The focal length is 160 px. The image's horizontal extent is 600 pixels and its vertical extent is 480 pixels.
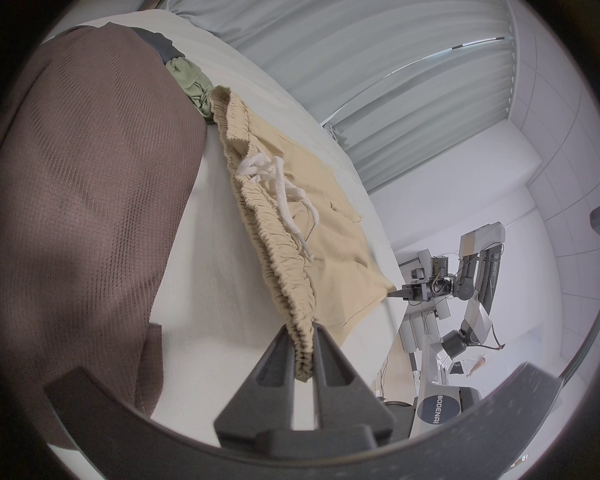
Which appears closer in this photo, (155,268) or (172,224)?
(155,268)

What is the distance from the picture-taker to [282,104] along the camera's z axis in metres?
0.534

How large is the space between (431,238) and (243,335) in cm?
273.2

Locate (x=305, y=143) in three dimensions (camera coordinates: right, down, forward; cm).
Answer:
(1.8, -31.4, 48.1)

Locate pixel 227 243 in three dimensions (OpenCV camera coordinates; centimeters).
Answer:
(-7.0, 0.3, 15.0)

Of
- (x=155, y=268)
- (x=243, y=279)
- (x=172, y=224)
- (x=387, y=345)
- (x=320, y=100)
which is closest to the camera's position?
(x=155, y=268)

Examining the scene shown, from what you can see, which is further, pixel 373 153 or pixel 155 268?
pixel 373 153

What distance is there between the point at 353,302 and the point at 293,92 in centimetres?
133.3

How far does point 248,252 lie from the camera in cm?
16.4

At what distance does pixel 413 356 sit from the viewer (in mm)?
1954

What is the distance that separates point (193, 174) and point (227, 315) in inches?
5.31

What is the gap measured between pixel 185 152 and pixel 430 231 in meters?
2.546

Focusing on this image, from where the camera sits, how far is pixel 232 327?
0.381 feet

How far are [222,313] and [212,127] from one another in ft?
0.811

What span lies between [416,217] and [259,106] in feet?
7.376

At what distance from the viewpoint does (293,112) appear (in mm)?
603

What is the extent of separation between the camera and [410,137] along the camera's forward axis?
4.444ft

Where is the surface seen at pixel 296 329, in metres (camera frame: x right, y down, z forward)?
(-0.002, 0.044, 0.073)

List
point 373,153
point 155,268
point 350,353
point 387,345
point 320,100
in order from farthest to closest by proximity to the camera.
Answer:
point 373,153
point 320,100
point 387,345
point 350,353
point 155,268

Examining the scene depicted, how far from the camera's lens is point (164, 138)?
9.9cm

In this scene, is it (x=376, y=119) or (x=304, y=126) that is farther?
(x=376, y=119)

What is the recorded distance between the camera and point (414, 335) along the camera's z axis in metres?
1.830

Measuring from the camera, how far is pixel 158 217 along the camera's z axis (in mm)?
94
